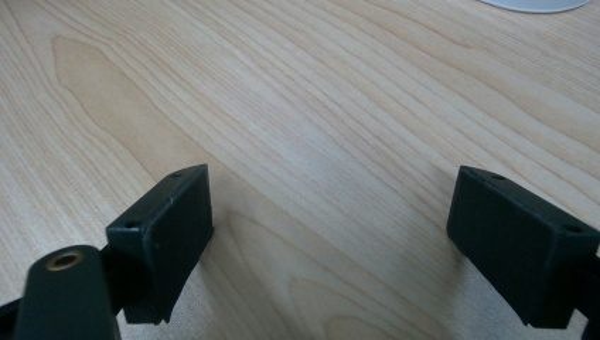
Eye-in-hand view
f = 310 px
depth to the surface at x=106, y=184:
0.11 meters
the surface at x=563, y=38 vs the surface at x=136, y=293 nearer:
The surface at x=136, y=293
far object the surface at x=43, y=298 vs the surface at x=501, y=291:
The surface at x=501, y=291
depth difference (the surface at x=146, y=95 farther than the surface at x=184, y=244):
0.06 meters
